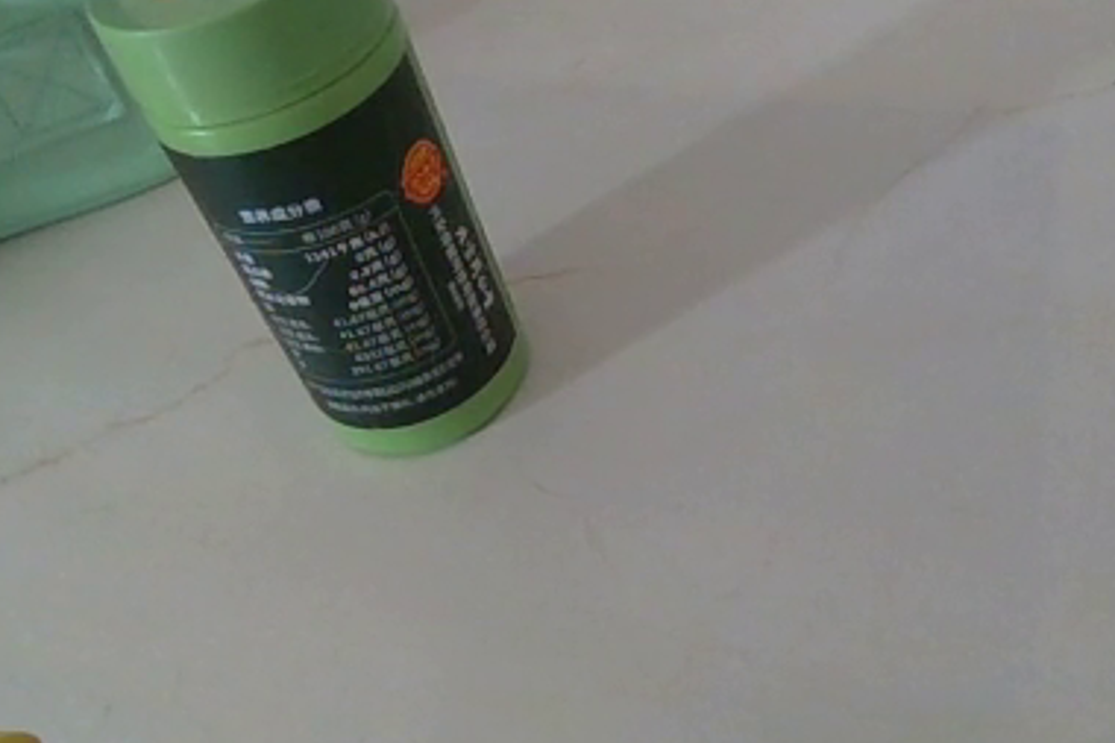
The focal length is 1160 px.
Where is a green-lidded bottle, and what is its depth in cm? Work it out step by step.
Pixel: (318, 180)
Edge pixels: (214, 234), (437, 116)
Apparent span = √((437 − 214)² + (234 − 116)²) = 252 px
Real span ≈ 4.7 cm
Distance from the camera = focal length × real span ÷ apparent span = 1160 × 4.7 ÷ 252 = 21.6 cm
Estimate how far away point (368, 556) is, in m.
0.24
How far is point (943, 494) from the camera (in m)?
0.22
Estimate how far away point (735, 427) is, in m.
0.24
